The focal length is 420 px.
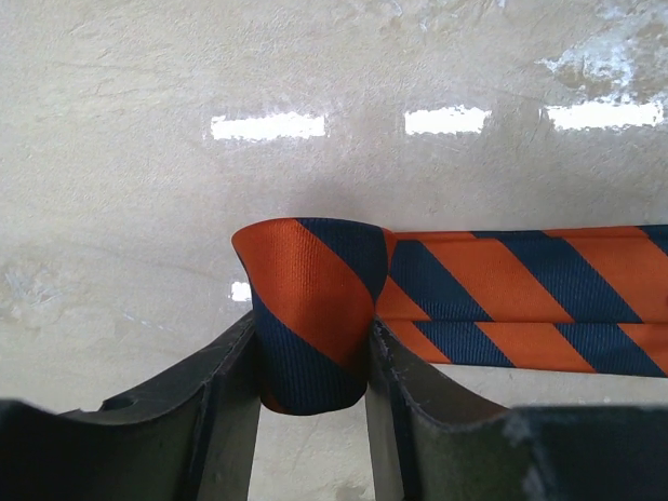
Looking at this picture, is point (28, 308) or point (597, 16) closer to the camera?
point (597, 16)

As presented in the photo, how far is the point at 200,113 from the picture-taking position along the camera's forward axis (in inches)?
7.28

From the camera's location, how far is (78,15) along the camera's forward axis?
18.6 centimetres

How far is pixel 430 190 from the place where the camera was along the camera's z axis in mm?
176

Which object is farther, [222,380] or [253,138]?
[253,138]

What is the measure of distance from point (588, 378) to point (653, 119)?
10.8 cm

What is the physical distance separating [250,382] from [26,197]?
0.17 meters

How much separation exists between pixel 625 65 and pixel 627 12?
1.9 centimetres

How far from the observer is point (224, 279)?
196 millimetres

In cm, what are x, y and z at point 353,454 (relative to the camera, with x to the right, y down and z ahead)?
(1.0, 9.9, 20.2)

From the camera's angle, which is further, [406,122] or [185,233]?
[185,233]

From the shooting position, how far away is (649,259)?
0.530 feet

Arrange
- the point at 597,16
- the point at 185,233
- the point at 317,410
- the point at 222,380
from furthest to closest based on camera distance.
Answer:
1. the point at 185,233
2. the point at 597,16
3. the point at 317,410
4. the point at 222,380

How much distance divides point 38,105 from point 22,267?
0.08m

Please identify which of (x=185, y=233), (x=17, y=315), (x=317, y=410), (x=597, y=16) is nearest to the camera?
(x=317, y=410)

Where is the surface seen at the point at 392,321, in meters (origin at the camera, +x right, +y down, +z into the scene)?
(0.026, 0.031, 0.183)

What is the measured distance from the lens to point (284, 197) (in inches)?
7.31

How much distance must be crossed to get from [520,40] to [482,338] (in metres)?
0.12

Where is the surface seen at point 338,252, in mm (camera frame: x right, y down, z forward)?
(1, 0, 114)

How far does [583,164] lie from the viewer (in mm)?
166

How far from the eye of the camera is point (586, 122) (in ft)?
0.54

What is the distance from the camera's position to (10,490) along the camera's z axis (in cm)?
3.5

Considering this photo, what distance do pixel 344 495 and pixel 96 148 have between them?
0.671 ft
